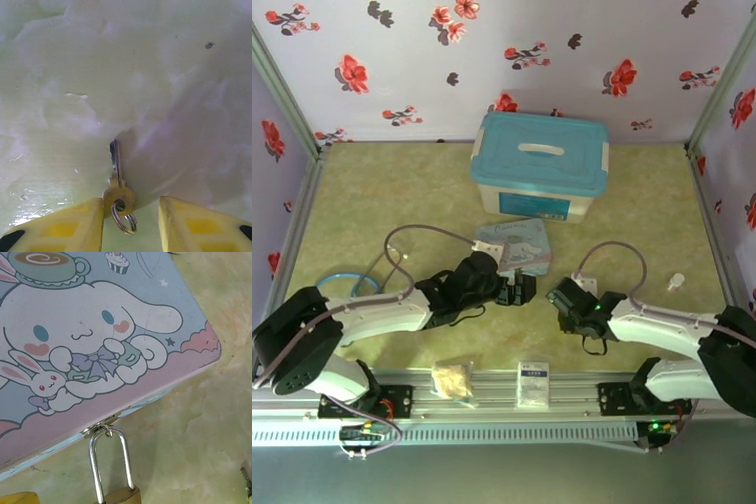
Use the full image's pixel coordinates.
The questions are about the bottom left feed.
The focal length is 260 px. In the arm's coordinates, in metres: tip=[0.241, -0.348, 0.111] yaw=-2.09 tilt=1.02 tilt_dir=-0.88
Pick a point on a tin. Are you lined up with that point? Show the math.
Tin: at (54, 350)
Spot straight below the gripper: (106, 500)
Offset right in the picture ≈ -0.048 m
Offset up in the picture ≈ 0.057 m
Picture right, in the arm's axes = (cos(yaw), sin(yaw)) = (cos(-2.09), sin(-2.09)) = (-0.496, -0.868)
Picture up, in the arm's axes = (-sin(yaw), cos(yaw)) = (0.868, -0.496)
Move = offset right × picture right + offset up × picture up = -0.048 × (-0.496, -0.868) + 0.057 × (0.868, -0.496) = (0.073, 0.013) m
Target = tip + move = (0.241, -0.348) + (0.073, 0.013) = (0.314, -0.335) m
Length of the move = √(0.073² + 0.013²) = 0.074 m
Lined up (within 0.02 m)? 0.074 ≥ 0.02, so no
